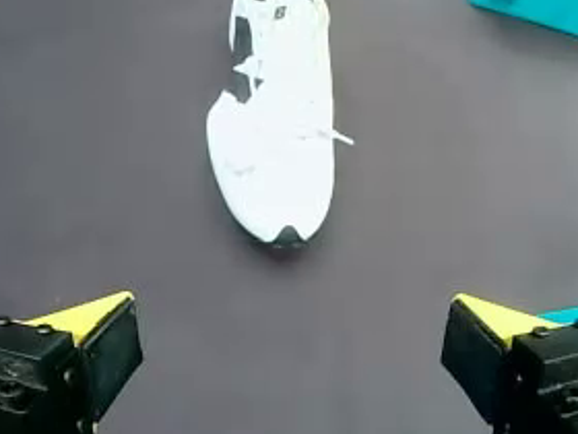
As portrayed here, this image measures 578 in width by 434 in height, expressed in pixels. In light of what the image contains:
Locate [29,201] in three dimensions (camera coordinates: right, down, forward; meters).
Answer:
(-0.241, -0.006, 0.355)

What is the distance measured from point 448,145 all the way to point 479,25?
20.0 cm

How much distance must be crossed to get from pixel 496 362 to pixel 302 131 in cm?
27.7

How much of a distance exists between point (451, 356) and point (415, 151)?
0.345 m

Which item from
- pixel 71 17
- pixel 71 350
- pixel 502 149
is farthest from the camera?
pixel 502 149

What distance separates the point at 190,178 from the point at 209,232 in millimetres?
52

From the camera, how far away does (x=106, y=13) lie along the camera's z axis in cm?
41.2

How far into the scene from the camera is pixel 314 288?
384 mm

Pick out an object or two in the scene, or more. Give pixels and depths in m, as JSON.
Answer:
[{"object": "shoe", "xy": [281, 94], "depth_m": 0.339}]

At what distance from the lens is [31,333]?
7.6 centimetres

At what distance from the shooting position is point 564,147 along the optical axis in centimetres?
47.3

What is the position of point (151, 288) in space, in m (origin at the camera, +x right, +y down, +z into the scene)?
(-0.117, 0.064, 0.360)

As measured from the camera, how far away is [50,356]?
0.071m

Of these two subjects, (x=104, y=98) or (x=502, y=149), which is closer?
(x=104, y=98)

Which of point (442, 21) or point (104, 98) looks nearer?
point (104, 98)

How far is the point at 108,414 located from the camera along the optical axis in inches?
12.85

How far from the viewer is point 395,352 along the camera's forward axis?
1.251ft

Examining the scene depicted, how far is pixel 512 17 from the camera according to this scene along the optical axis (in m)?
0.516
